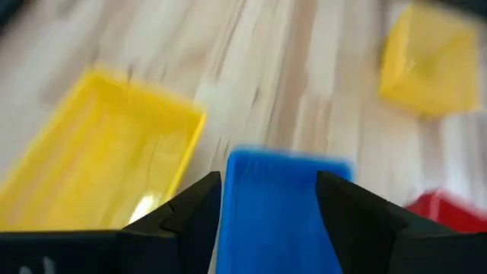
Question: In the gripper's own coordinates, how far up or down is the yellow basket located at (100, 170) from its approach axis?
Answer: 5.6 cm down

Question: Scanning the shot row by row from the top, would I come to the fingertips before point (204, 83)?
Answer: No

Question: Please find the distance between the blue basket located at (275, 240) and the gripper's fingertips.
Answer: About 16.8 cm

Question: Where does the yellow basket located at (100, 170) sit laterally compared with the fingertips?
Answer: 15.4 cm to the left

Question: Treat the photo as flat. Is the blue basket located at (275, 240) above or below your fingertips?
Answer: Below

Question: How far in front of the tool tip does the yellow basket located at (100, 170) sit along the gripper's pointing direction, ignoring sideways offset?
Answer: About 12.1 cm

